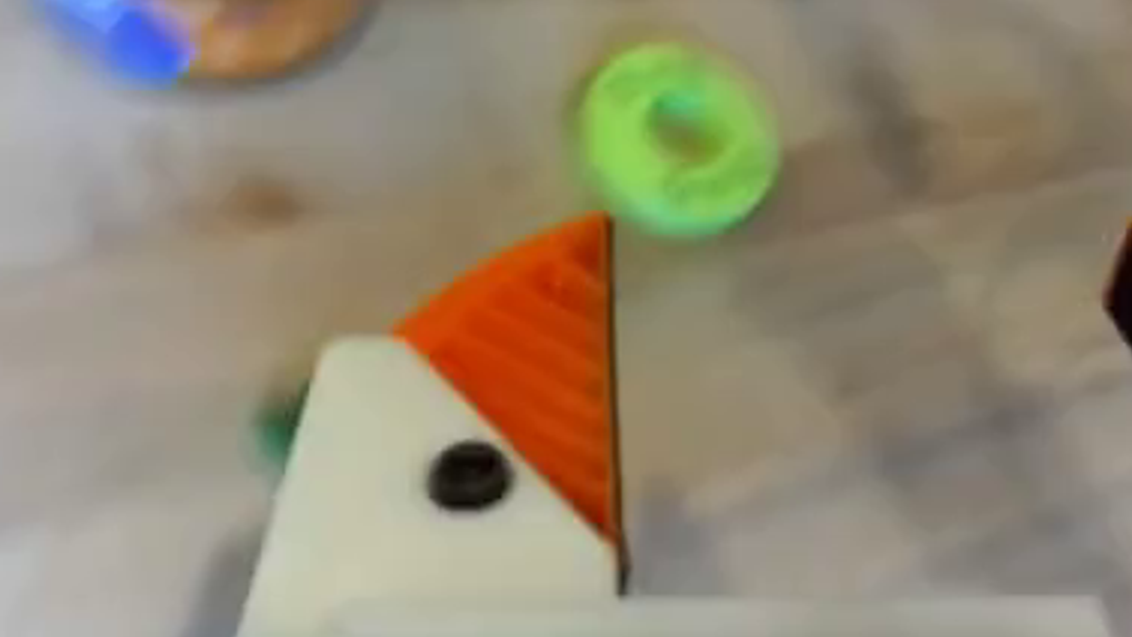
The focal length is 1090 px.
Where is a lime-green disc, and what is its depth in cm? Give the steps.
Pixel: (671, 121)
Endpoints: (583, 95), (769, 187)
Span in pixels = sqrt((769 - 583)^2 + (187 - 95)^2) = 208 px
True span ≈ 9.0 cm
Depth = focal length * true span / span in pixels = 1090 * 9.0 / 208 = 47.2 cm
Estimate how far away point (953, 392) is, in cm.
48.6
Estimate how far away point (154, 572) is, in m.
0.335
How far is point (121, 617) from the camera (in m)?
0.326
